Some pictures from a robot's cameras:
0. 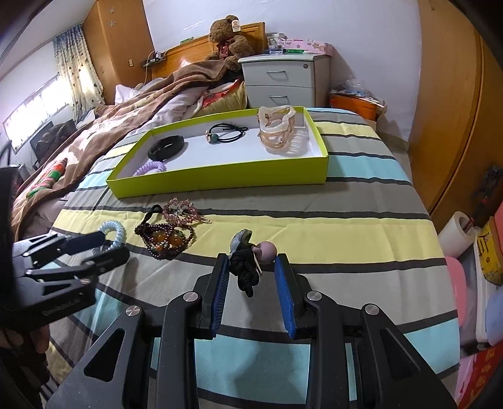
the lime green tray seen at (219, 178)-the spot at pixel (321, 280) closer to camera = The spot at pixel (321, 280)
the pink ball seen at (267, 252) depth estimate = 11.9 centimetres
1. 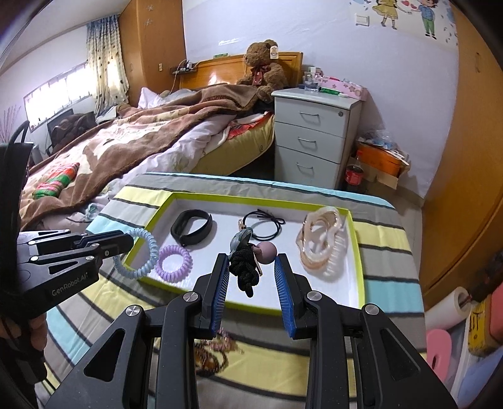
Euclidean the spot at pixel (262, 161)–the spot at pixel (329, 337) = 119.7 centimetres
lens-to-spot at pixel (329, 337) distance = 5.0 centimetres
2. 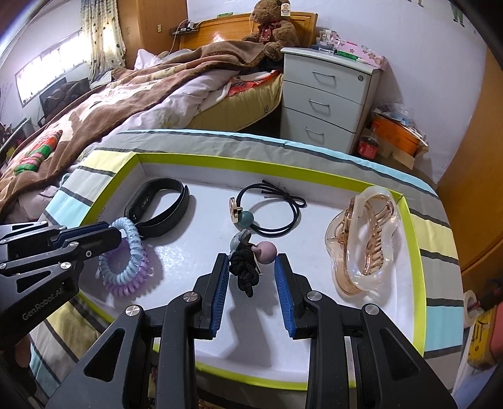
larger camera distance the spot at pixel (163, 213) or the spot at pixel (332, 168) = The spot at pixel (332, 168)
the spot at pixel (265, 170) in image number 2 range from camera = 16.4 centimetres
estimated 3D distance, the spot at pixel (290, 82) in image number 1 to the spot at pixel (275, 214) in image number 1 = 116.8 centimetres
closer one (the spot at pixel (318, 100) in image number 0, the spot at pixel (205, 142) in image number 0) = The spot at pixel (205, 142) in image number 0
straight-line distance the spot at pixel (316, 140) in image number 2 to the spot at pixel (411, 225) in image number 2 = 84.0 centimetres
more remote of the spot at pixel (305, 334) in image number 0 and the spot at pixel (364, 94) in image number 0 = The spot at pixel (364, 94) in image number 0
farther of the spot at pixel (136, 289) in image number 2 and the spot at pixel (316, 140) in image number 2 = The spot at pixel (316, 140) in image number 2
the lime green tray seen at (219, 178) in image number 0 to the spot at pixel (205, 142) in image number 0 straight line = 12.1 centimetres
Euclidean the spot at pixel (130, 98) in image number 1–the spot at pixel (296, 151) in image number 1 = 235.6 centimetres
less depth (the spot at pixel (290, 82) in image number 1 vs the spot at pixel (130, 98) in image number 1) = The spot at pixel (290, 82) in image number 1
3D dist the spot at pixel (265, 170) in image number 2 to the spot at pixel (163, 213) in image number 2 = 9.2 centimetres
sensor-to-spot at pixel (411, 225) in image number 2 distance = 11.8 centimetres
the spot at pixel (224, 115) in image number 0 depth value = 28.4 centimetres
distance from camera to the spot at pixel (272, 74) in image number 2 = 75.7 centimetres
